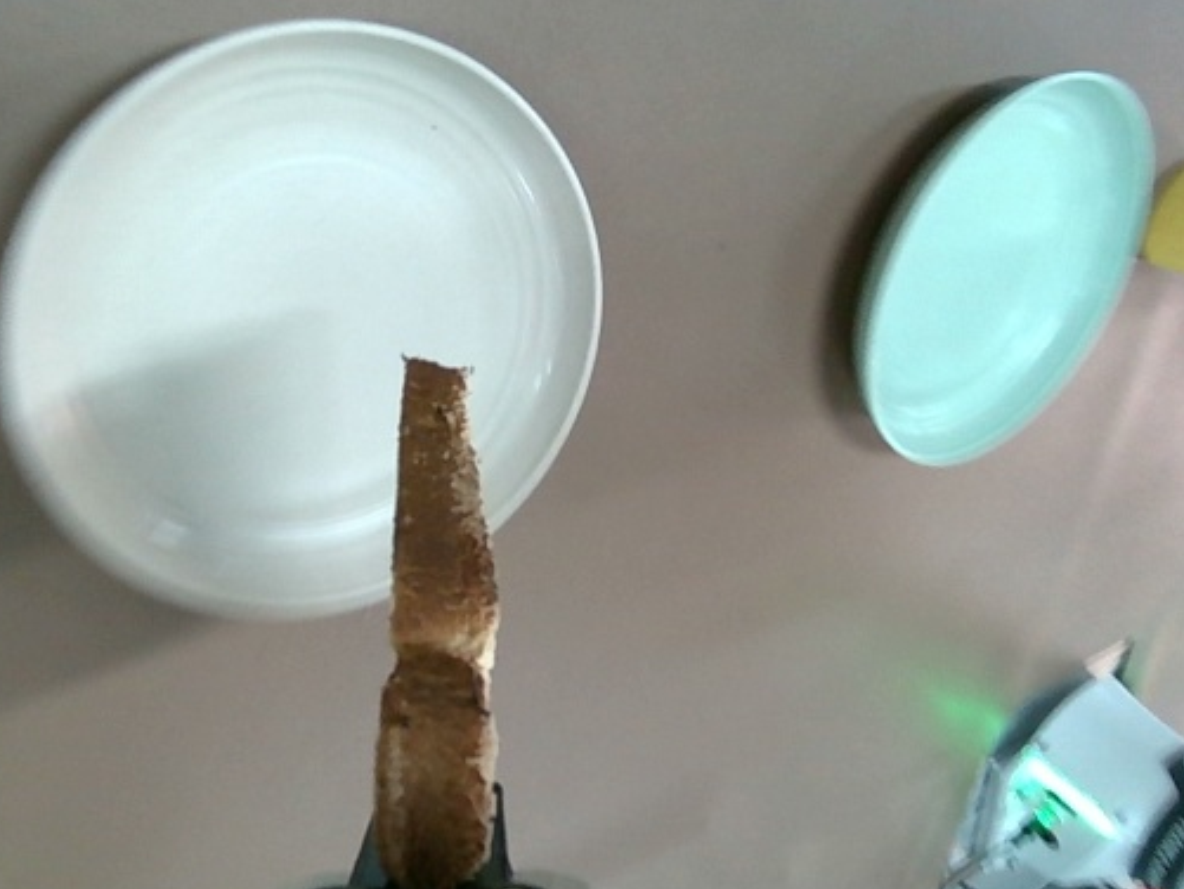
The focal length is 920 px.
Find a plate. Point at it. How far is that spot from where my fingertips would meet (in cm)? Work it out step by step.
Where the fingertips would meet: at (444, 836), depth ≈ 16.4 cm
Plate: at (313, 202), depth ≈ 28.7 cm
Ahead = object depth − fingertip depth = 28.7 − 16.4 = 12.3 cm
Right of the fingertips ≈ -4.9 cm
Down from the fingertips ≈ -15.3 cm
Distance = √(ahead² + right² + down²) = √(12.3² + (-4.9)² + (-15.3)²) = 20.2 cm
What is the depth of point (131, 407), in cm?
28.4
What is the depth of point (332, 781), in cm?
42.3
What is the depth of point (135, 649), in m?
0.341
